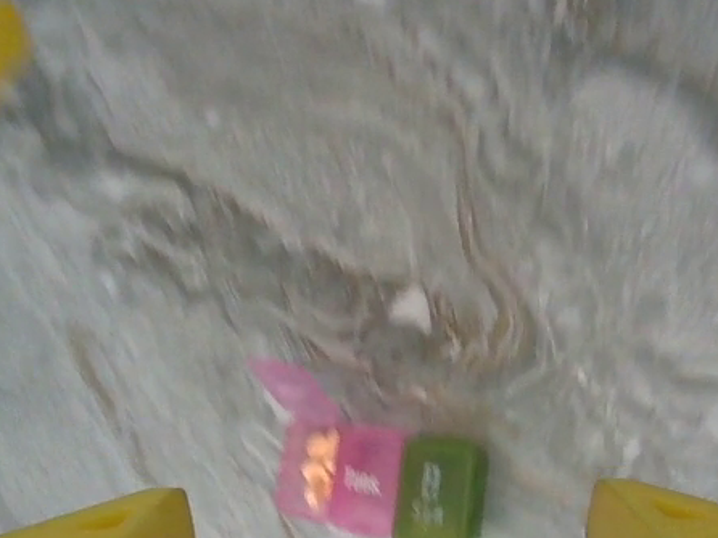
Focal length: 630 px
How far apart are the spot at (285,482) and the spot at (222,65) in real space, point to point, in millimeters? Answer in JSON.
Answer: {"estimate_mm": 247}
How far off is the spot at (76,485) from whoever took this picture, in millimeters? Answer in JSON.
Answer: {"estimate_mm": 351}
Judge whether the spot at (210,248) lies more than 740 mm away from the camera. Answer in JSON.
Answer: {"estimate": false}
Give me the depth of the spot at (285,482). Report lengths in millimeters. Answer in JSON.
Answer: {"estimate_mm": 266}
